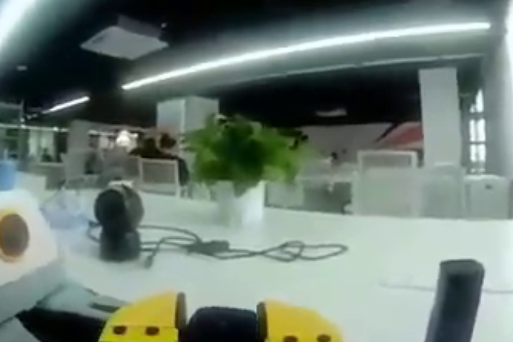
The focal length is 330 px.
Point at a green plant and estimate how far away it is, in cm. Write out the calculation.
Pixel: (241, 152)
Endpoints: (185, 137), (295, 175)
Apparent span = sqrt((295 - 185)^2 + (175 - 137)^2) = 116 px
Physical span: about 33.7 cm
Depth = focal length * physical span / apparent span = 330 * 33.7 / 116 = 95.9 cm
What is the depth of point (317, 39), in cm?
380.4
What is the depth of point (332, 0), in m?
3.073
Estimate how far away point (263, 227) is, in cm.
87.6
